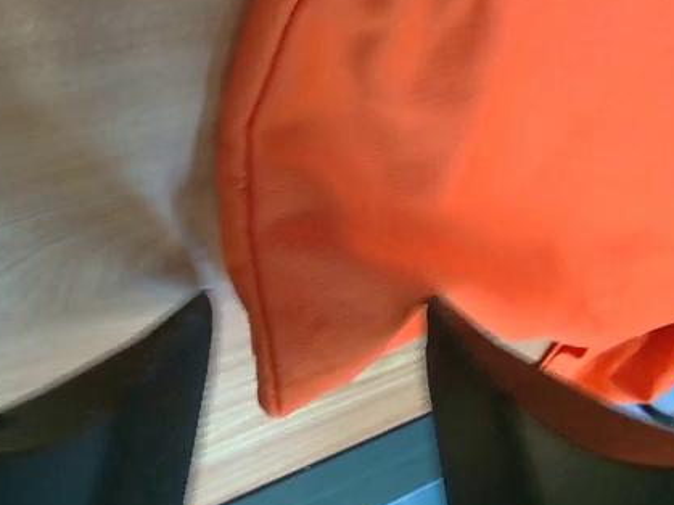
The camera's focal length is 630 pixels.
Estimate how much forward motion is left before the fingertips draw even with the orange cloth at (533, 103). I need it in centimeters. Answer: 3.6
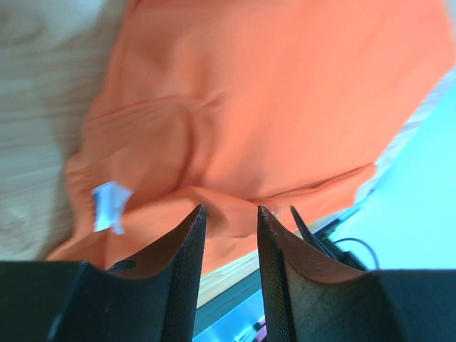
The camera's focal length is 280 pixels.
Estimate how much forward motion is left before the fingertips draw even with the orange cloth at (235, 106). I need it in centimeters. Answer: 6.4
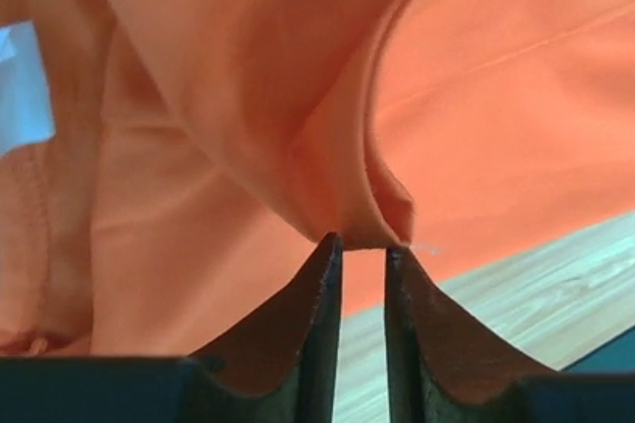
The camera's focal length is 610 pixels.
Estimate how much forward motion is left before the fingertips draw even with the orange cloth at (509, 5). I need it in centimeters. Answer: 6.3
